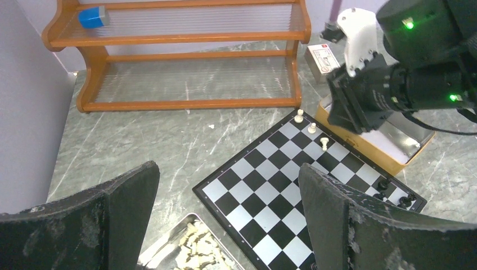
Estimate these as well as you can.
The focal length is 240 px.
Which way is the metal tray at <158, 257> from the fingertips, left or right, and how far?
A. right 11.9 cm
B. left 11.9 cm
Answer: B. left 11.9 cm
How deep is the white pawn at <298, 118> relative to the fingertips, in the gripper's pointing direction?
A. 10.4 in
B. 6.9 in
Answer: A. 10.4 in
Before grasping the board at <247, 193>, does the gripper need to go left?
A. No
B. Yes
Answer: A. No
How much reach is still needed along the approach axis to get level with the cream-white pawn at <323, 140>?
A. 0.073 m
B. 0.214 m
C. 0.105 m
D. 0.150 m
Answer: B. 0.214 m
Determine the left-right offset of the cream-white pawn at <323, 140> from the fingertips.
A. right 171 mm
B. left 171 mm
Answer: A. right 171 mm
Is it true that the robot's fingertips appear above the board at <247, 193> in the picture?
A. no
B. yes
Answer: B. yes
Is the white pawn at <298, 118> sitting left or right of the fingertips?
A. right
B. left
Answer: A. right
